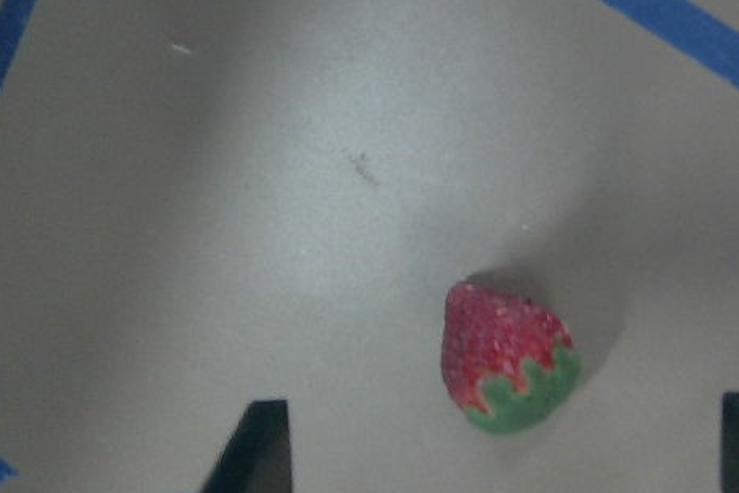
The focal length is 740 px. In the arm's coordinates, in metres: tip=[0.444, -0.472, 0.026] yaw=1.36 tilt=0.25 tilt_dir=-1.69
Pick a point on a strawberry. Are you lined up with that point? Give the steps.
Strawberry: pixel (512, 364)
Going straight down, the gripper lands at: (502, 417)
Gap right in the image ≈ 0.002 m
Gap up in the image ≈ 0.013 m
Image right, in the arm's axes = (cos(yaw), sin(yaw)) = (cos(1.36), sin(1.36)) = (0.209, 0.978)
Image up, in the arm's axes = (-sin(yaw), cos(yaw)) = (-0.978, 0.209)
Move = gap right × image right + gap up × image up = 0.002 × (0.209, 0.978) + 0.013 × (-0.978, 0.209) = (-0.012, 0.005) m
Goal = tip + move = (0.444, -0.472) + (-0.012, 0.005) = (0.432, -0.467) m
Length of the move = √((-0.012)² + 0.005²) = 0.013 m
Lined up (within 0.02 m)? 0.013 < 0.02, so yes
